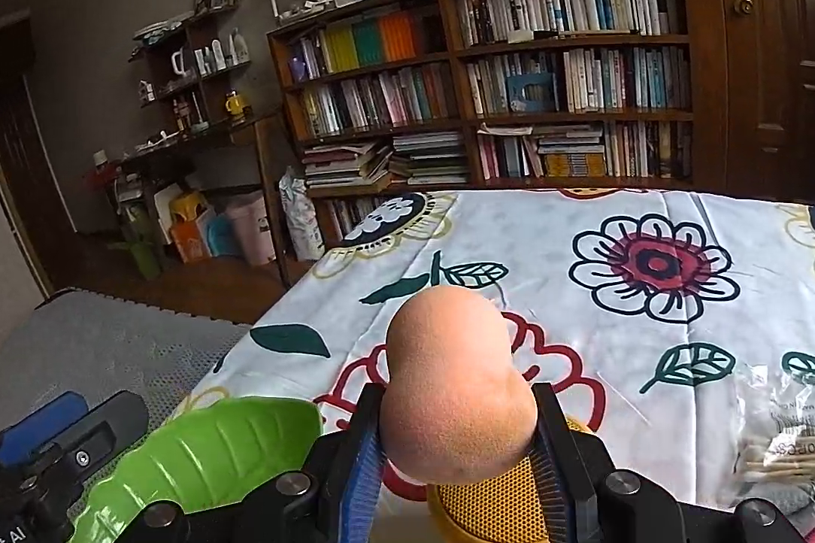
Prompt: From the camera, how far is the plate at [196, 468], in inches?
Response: 10.0 in.

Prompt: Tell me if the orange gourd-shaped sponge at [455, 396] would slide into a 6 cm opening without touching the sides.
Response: Yes.

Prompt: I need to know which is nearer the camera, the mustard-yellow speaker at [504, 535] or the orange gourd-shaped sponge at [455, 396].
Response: The orange gourd-shaped sponge.

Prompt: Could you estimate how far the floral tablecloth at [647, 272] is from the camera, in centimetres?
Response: 36.7 cm.

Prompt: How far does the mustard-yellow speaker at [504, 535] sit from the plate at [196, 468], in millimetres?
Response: 229 mm.

